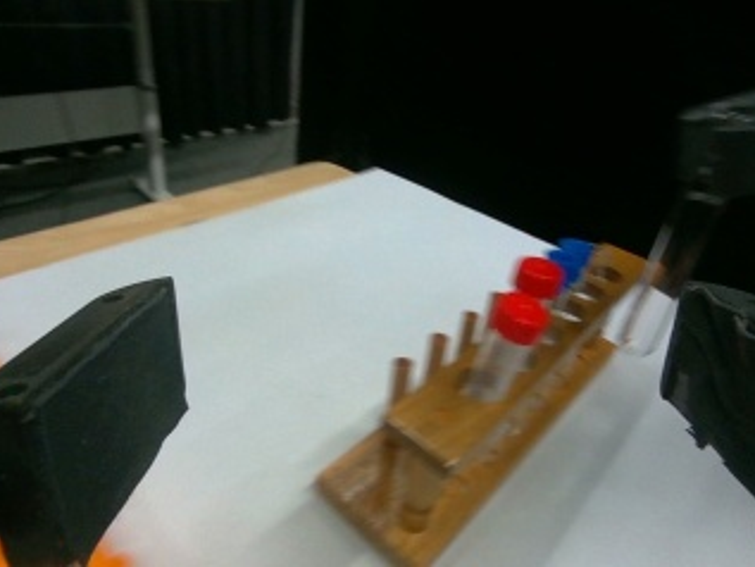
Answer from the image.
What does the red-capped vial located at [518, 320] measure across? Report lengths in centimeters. 1.8 centimetres
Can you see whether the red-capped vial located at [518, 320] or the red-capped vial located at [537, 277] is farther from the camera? The red-capped vial located at [537, 277]
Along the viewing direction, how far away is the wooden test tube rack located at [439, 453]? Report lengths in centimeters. 19.4 centimetres
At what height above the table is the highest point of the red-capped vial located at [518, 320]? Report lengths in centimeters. 13.3 centimetres
